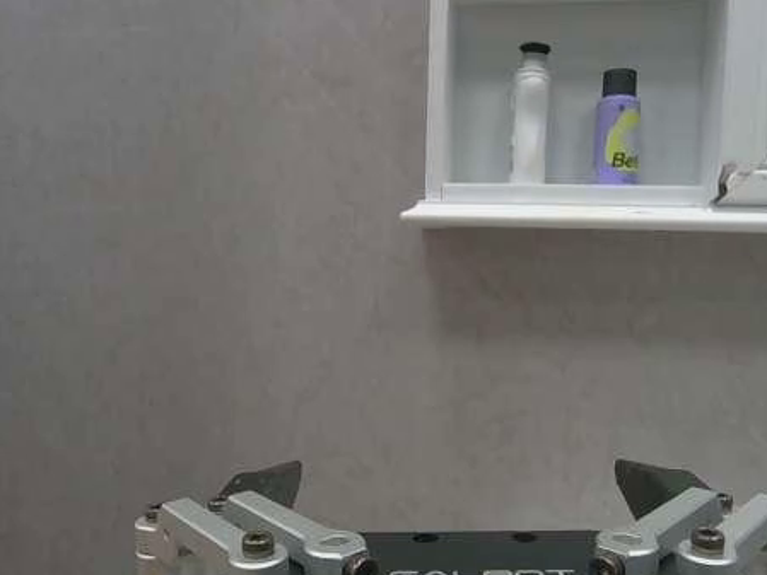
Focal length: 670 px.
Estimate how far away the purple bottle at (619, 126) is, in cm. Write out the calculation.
Real span ~ 4.2 cm
Edges: (597, 126), (639, 126)
Span in the image = 639 - 597 = 42 px
Depth = focal length * real span / span in the image = 670 * 4.2 / 42 = 67.0 cm
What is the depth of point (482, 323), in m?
0.764
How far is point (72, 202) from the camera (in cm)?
82.0
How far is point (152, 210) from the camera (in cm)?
80.8
